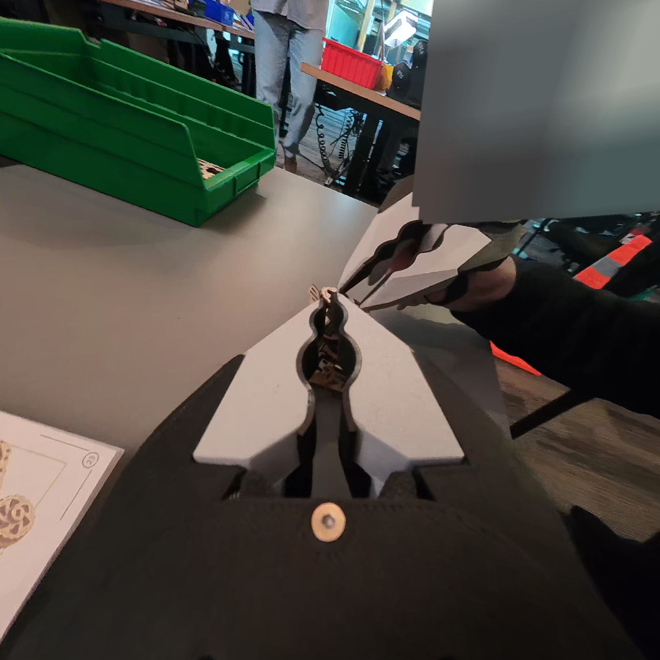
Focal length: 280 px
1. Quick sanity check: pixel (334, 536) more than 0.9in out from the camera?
yes
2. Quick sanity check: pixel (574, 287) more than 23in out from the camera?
no
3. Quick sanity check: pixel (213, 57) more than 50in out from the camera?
yes
